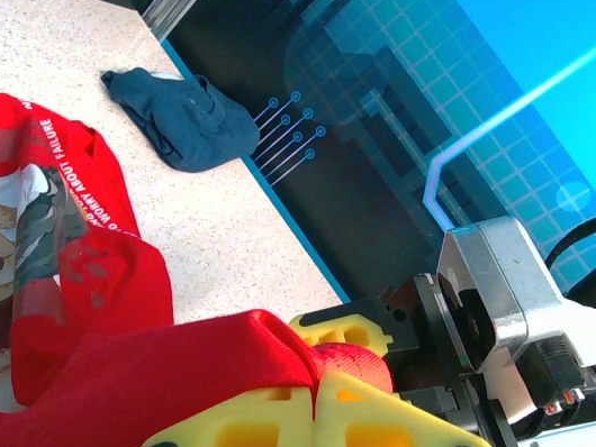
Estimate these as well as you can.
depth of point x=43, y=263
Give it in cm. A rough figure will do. Roughly 30 cm.
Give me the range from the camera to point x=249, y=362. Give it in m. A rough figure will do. Close to 0.09 m.
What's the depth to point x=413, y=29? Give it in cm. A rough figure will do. I'd say 65 cm.
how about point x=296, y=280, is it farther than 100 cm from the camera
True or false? false
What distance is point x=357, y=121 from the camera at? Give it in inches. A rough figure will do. It's 28 in away.
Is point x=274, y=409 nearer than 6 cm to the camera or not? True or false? false
